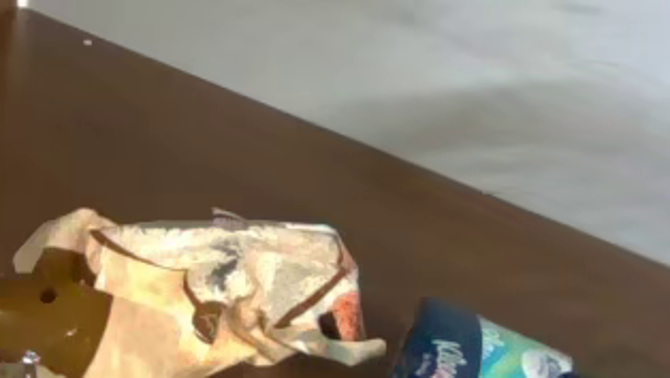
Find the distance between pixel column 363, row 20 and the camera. 23.9 inches
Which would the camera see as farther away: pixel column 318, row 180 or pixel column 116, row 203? Pixel column 318, row 180
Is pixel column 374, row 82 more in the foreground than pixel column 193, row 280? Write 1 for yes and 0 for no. 0
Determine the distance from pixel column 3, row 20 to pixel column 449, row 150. 17.7 inches
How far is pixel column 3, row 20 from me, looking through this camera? 25.5 inches
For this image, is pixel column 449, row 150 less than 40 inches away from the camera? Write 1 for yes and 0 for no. 1
